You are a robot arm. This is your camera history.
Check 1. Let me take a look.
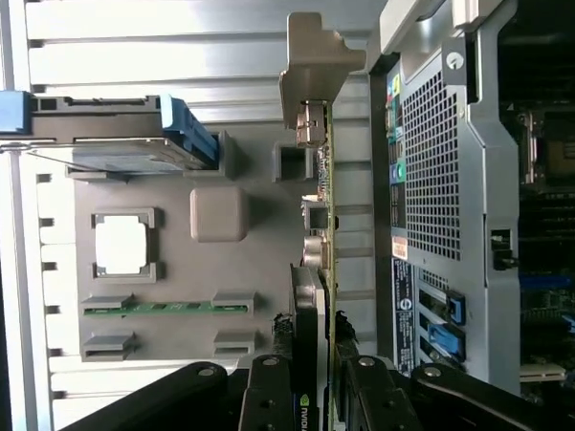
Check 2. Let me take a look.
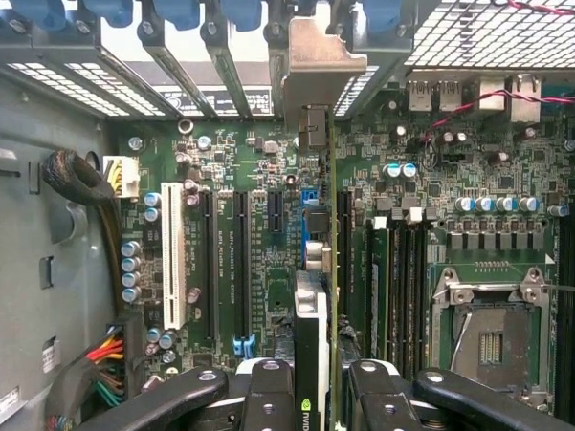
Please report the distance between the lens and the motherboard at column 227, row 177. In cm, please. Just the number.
23
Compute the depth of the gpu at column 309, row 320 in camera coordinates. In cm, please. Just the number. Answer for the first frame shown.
13
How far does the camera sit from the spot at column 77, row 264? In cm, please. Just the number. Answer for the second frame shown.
20
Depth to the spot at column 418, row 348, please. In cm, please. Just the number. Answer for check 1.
32
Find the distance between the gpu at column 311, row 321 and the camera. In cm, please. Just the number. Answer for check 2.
12
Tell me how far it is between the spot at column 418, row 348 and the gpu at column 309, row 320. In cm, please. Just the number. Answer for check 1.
23
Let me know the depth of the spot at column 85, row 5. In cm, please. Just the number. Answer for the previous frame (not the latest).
34
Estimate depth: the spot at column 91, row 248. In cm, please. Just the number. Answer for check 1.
33
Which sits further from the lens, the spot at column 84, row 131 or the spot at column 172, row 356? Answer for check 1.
spot at column 172, row 356
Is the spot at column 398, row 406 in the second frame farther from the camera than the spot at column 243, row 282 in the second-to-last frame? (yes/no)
No
